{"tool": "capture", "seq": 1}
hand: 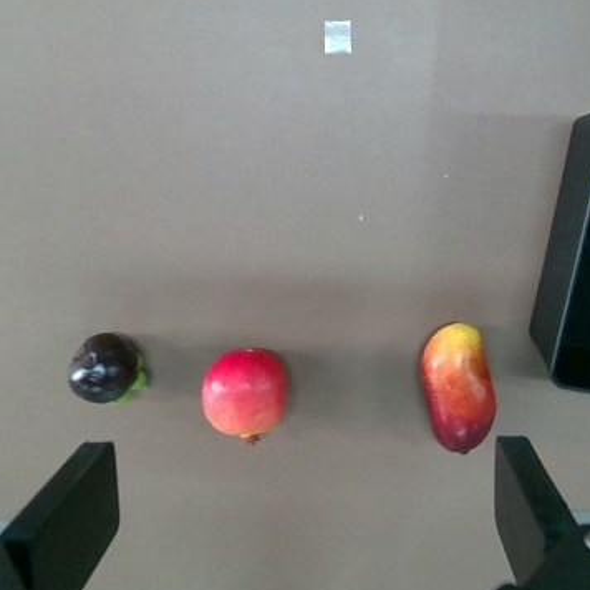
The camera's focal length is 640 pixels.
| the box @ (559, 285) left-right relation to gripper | Right |
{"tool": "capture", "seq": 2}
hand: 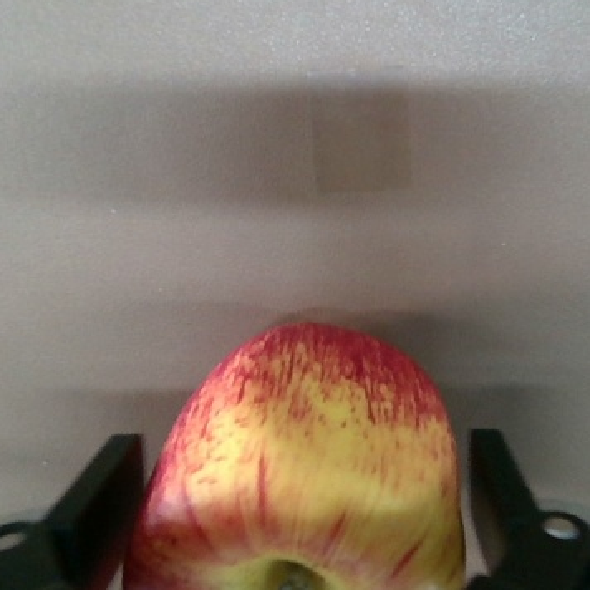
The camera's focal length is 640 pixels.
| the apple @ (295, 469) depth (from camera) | 4.3 inches |
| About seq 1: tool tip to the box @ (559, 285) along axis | 15.3 inches |
